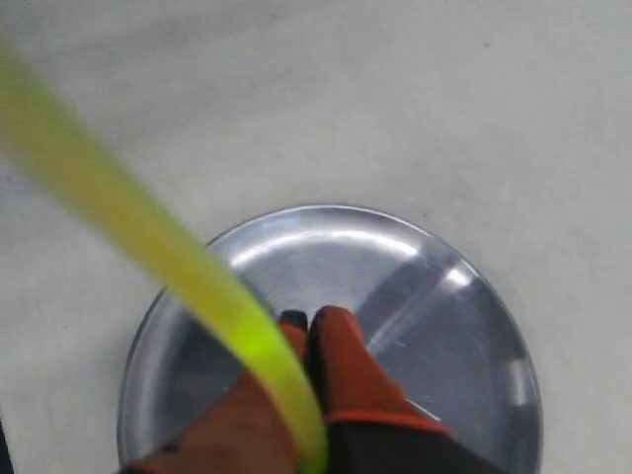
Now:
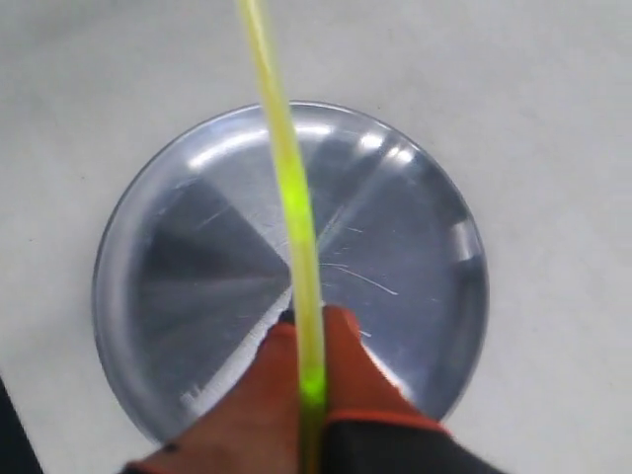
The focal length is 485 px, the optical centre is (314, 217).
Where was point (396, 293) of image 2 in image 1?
[439, 419]
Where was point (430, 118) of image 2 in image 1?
[478, 230]
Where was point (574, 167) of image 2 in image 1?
[629, 294]
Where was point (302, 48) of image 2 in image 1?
[352, 152]
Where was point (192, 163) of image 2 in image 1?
[235, 259]
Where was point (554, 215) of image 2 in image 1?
[610, 345]
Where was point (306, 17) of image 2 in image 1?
[358, 122]
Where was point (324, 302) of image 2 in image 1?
hidden
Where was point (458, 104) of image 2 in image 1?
[508, 218]
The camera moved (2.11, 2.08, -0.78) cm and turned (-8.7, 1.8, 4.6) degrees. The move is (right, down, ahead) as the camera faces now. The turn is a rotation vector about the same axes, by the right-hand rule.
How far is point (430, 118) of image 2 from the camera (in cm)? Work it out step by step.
In image 1: (478, 230)
Lens distortion: small
Without the rotation = (478, 230) rotated by (8.7, -1.8, -4.6) degrees = (460, 144)
Shift in x = 460 − 430 = 30 px
Pixels from centre = 460 − 314 = 146 px
Depth = (focal length × move right − pixels from centre × move ahead) / shift = (485 × 2.11 − 146 × (-0.78)) / 30 = (1023.35 − (-113.88)) / 30 = 1137.23 / 30 = 37.9 cm
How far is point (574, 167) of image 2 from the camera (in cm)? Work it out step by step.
In image 1: (629, 294)
Lens distortion: small
Without the rotation = (629, 294) rotated by (8.7, -1.8, -4.6) degrees = (607, 195)
Shift in x = 607 − 574 = 33 px
Pixels from centre = 607 − 314 = 293 px
Depth = (focal length × move right − pixels from centre × move ahead) / shift = (485 × 2.11 − 293 × (-0.78)) / 33 = (1023.35 − (-228.54)) / 33 = 1251.89 / 33 = 37.9 cm
